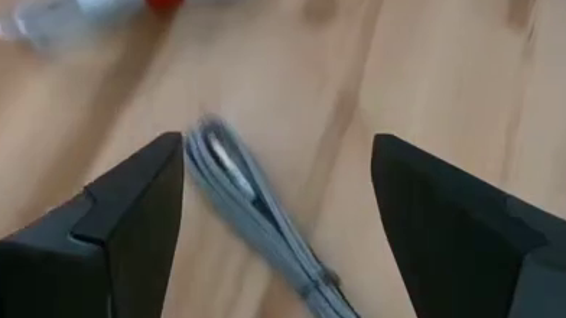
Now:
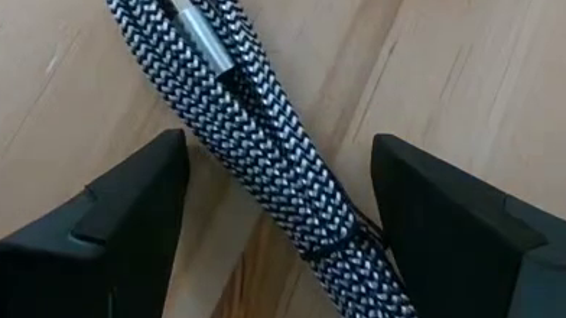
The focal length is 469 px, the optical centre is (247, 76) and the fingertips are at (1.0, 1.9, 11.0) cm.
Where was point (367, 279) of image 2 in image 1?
[334, 305]
